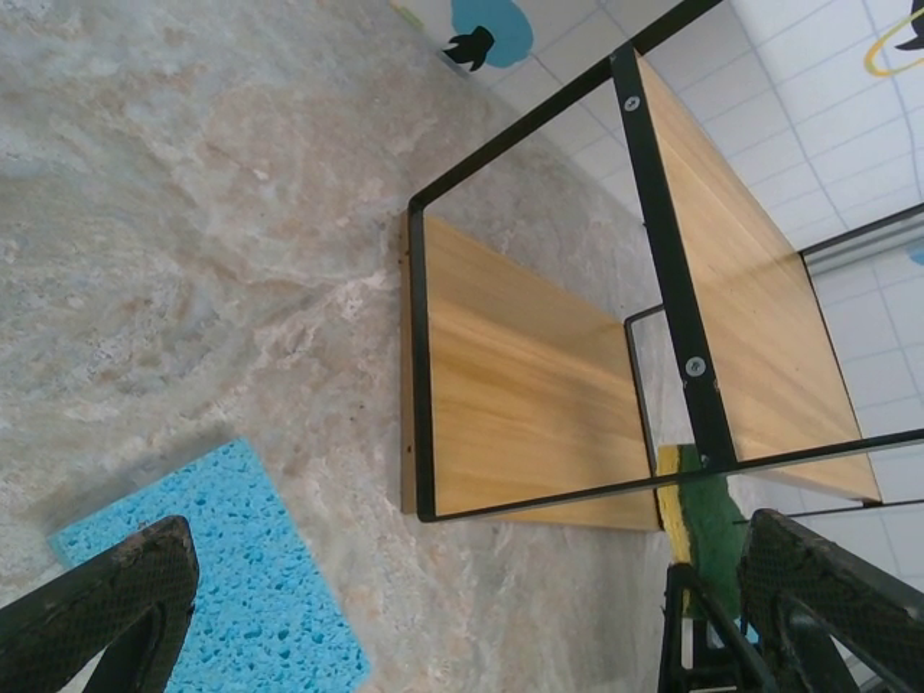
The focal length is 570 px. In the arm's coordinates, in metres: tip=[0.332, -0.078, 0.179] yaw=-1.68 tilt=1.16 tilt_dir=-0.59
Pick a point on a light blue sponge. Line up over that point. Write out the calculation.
Light blue sponge: pixel (267, 631)
Where the gripper would land: (116, 590)
Error right in the picture ≈ 0.055 m
Error up in the picture ≈ -0.014 m
Picture right, in the arm's axes = (cos(yaw), sin(yaw)) = (cos(-1.68), sin(-1.68)) = (-0.109, -0.994)
Picture up, in the arm's axes = (-sin(yaw), cos(yaw)) = (0.994, -0.109)
Move = error right · picture right + error up · picture up = 0.055 · (-0.109, -0.994) + (-0.014) · (0.994, -0.109) = (-0.020, -0.053) m
Goal = tip + move = (0.332, -0.078) + (-0.020, -0.053) = (0.312, -0.131) m
Length of the move = √((-0.020)² + (-0.053)²) = 0.057 m
Lined up to begin with (within 0.02 m)? 0.057 ≥ 0.02, so no
